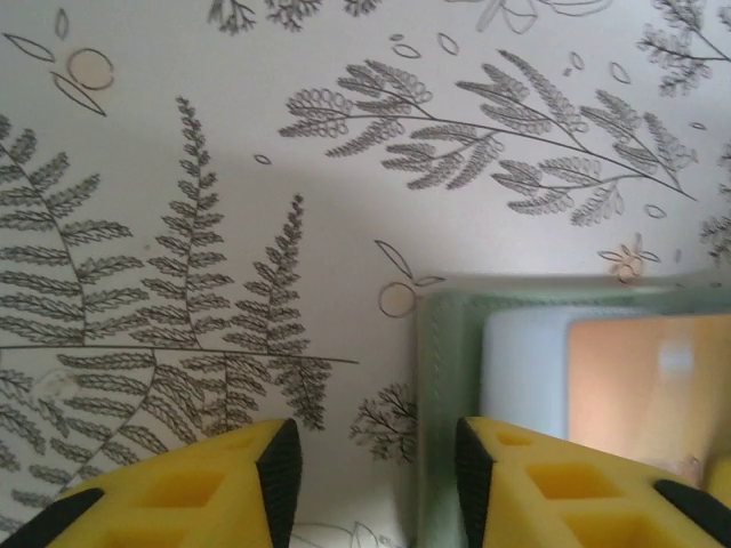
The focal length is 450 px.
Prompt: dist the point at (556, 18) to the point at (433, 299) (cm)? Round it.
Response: The distance is about 7 cm.

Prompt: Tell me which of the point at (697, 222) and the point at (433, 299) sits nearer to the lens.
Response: The closer one is the point at (433, 299).

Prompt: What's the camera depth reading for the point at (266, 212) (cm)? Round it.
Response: That's 9 cm.

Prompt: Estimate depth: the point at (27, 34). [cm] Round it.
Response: 8 cm, roughly.

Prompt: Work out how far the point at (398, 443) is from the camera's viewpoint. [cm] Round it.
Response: About 10 cm from the camera.

